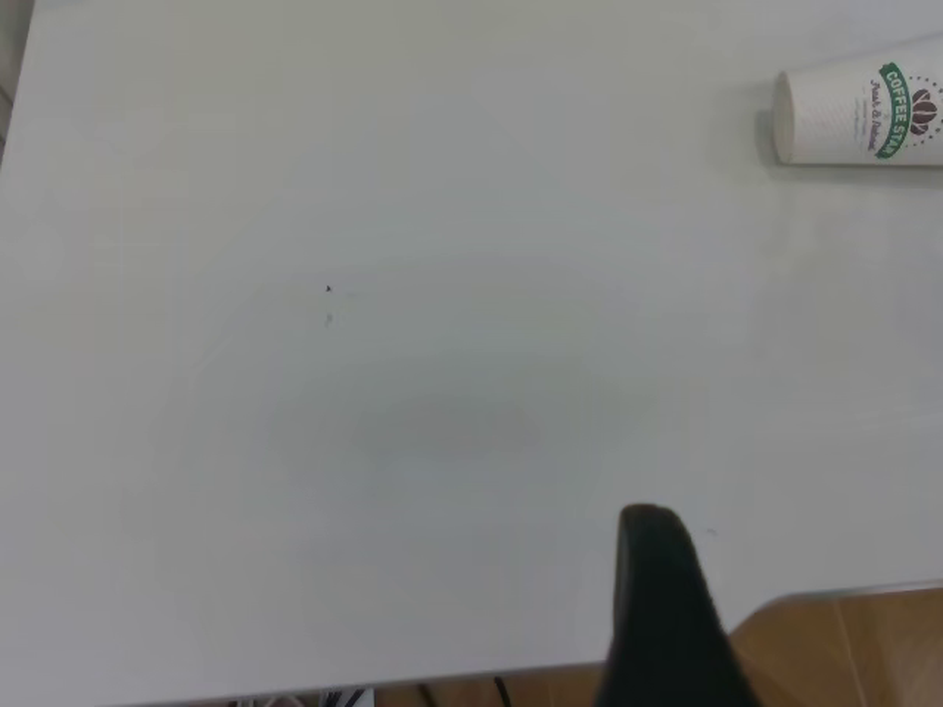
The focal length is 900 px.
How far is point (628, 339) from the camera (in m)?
0.533
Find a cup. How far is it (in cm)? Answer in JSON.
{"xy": [867, 115], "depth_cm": 53.2}
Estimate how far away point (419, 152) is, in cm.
59.6
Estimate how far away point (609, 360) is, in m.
0.527
